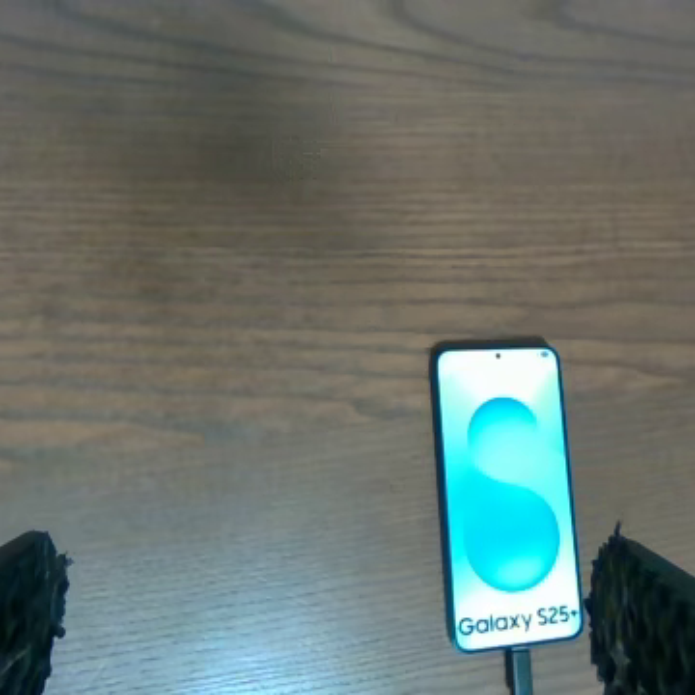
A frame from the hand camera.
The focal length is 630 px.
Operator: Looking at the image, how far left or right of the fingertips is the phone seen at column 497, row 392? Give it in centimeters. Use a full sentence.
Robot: The lateral offset of the phone seen at column 497, row 392 from the gripper fingertips is 8.9 centimeters to the right.
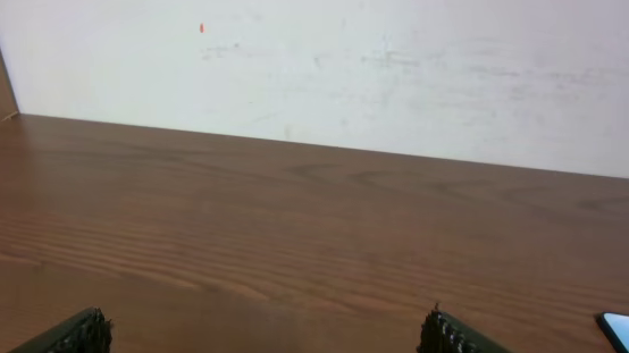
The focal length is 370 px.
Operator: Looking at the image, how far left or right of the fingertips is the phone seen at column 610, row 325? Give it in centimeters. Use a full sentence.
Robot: The lateral offset of the phone seen at column 610, row 325 from the gripper fingertips is 28.6 centimeters to the right.
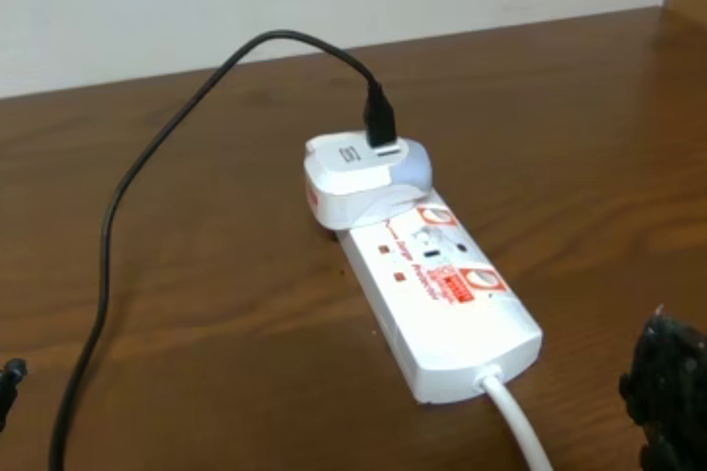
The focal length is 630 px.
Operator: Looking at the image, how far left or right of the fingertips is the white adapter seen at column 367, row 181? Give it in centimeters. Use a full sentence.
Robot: The lateral offset of the white adapter seen at column 367, row 181 from the gripper fingertips is 3.8 centimeters to the right.
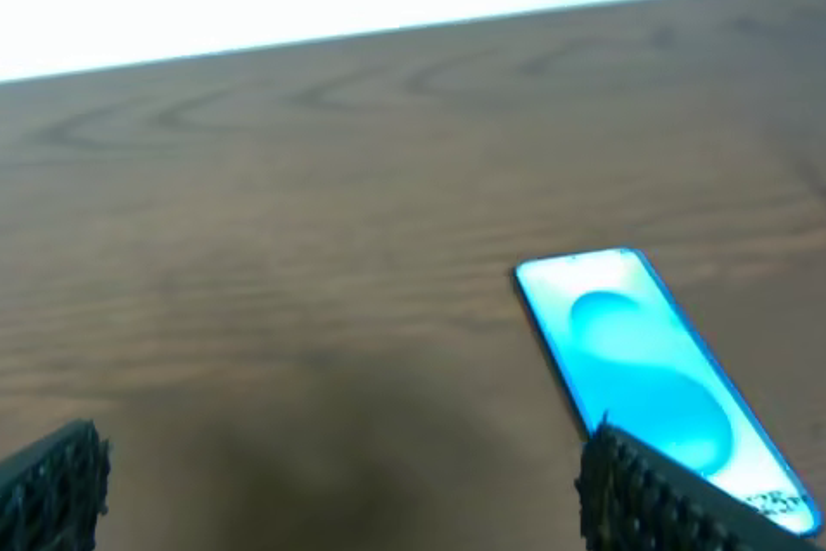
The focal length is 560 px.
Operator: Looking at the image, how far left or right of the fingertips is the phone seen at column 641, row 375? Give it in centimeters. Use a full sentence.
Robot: The lateral offset of the phone seen at column 641, row 375 from the gripper fingertips is 13.9 centimeters to the right.
